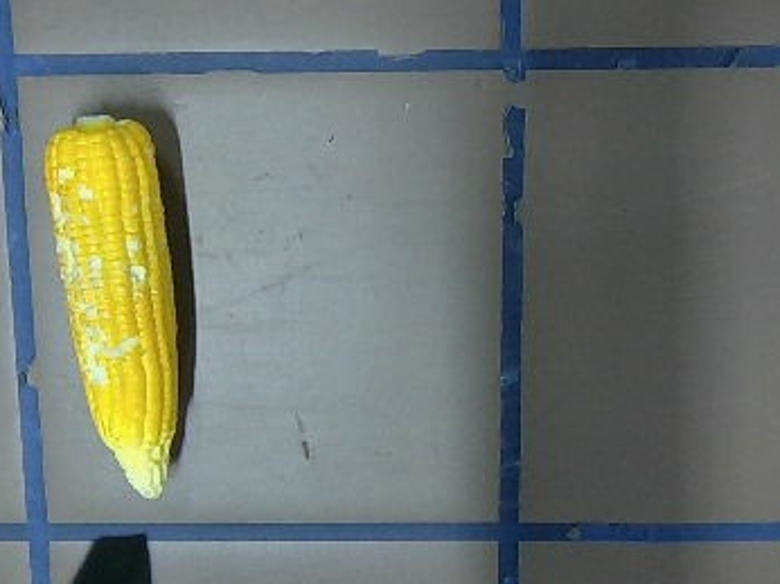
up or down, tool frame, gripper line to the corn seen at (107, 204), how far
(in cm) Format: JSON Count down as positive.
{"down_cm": -1.3}

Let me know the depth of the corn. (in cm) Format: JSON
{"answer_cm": 45.6}

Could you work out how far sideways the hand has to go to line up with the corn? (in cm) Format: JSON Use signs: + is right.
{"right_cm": -13.4}

